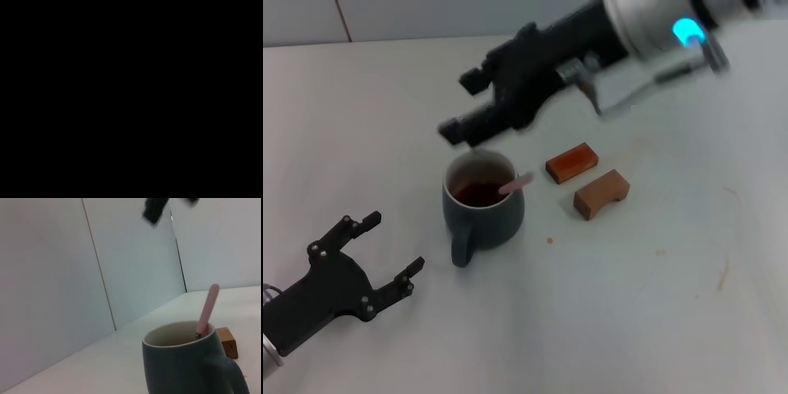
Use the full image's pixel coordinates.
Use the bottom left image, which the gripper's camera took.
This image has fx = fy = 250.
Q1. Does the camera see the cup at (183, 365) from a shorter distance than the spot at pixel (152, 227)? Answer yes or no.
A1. Yes

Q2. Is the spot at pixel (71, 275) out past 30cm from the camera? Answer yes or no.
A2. Yes

